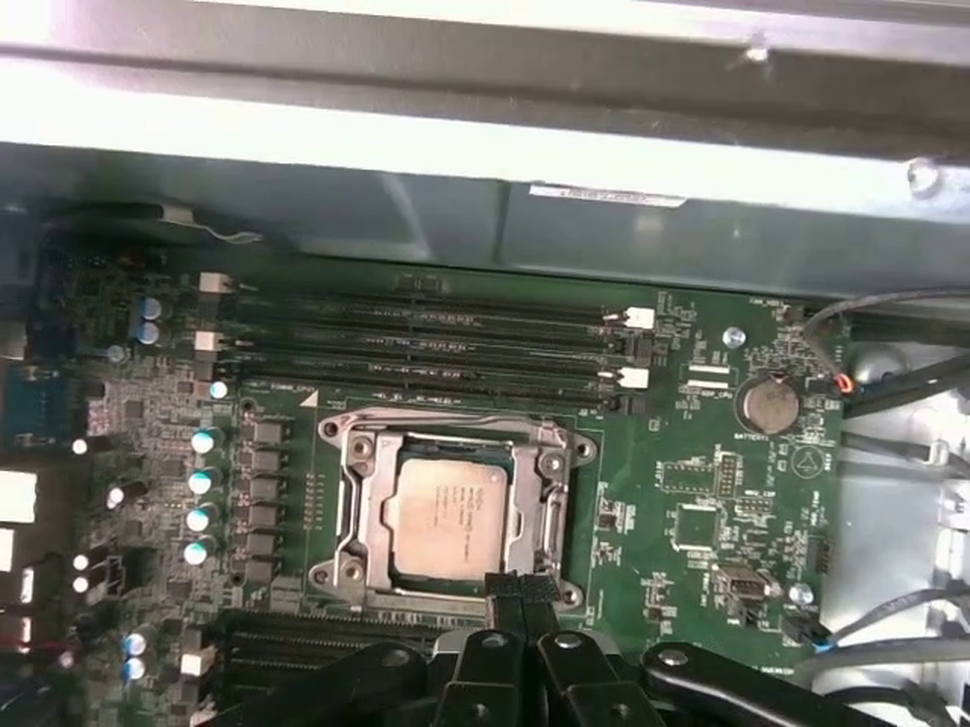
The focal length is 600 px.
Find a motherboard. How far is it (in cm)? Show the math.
Position in the image: (322, 443)
Endpoints: (90, 483), (829, 522)
Size in the image = √((829 − 90)² + (522 − 483)²) = 740 px
Real size ≈ 28.5 cm
Distance = focal length × real size / size in the image = 600 × 28.5 / 740 = 23.1 cm
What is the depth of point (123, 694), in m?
0.23
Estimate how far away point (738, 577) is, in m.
0.22
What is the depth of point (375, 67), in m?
0.07
